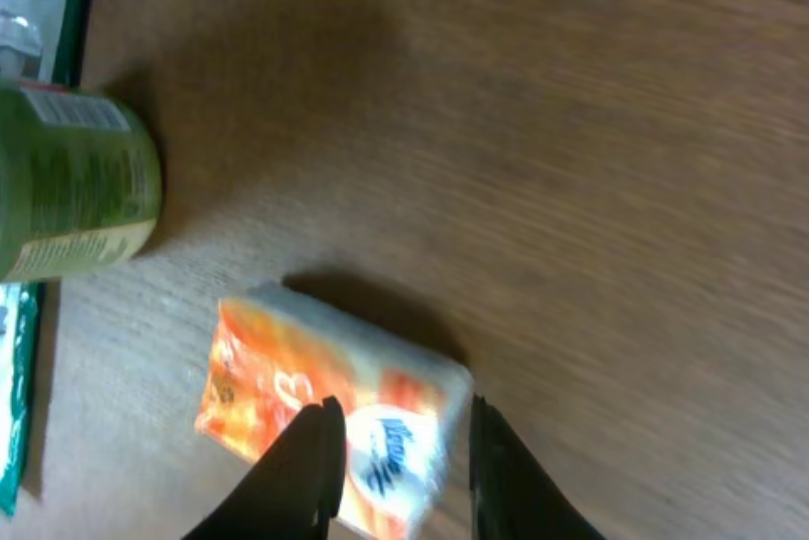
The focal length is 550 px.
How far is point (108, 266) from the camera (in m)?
0.200
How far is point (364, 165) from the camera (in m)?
0.167
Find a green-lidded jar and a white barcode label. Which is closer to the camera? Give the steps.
Green-lidded jar: at (10, 170), depth: about 14.8 cm
White barcode label: at (66, 110), depth: about 16.9 cm
Compare the depths: 14.8 < 16.9
Closer: green-lidded jar
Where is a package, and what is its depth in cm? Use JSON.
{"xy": [298, 354], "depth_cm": 15.0}
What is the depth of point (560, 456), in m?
0.150
